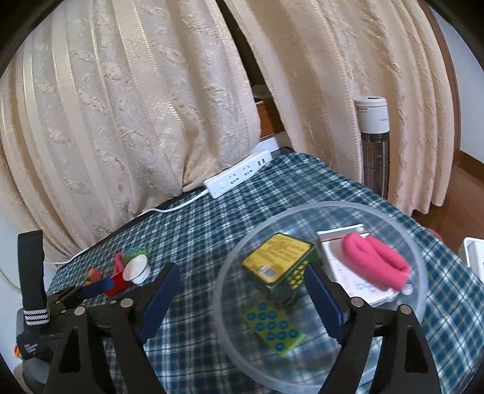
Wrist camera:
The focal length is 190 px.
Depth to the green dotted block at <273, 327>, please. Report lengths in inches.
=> About 6.0 inches.
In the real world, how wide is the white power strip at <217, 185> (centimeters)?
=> About 4.6 centimeters.
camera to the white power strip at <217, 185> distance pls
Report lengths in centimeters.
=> About 43.7 centimeters.
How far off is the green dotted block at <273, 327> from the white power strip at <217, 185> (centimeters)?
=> About 34.6 centimeters.
